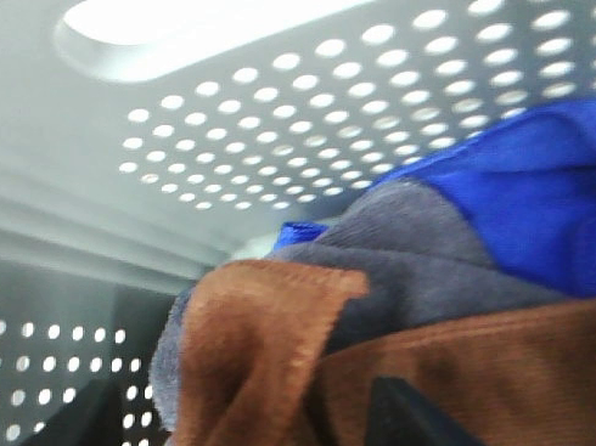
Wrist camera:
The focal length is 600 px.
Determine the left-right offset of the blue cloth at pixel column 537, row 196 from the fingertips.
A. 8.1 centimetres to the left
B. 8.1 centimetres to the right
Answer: B. 8.1 centimetres to the right
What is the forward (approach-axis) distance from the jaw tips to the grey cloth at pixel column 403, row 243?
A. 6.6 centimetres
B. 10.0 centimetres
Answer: A. 6.6 centimetres
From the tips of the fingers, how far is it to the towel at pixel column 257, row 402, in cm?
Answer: 0.9 centimetres
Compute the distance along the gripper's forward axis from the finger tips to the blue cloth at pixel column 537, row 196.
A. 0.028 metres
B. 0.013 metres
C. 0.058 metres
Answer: C. 0.058 metres
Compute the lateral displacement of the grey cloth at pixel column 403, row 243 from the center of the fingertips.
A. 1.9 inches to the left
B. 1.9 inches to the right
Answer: B. 1.9 inches to the right
